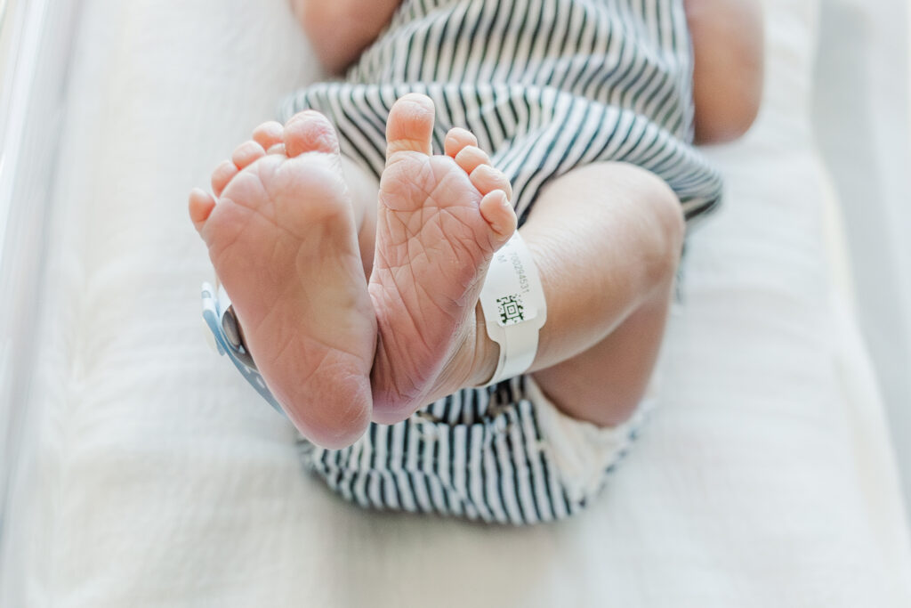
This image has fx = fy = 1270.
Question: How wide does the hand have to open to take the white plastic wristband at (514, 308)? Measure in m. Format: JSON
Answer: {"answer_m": 0.017}

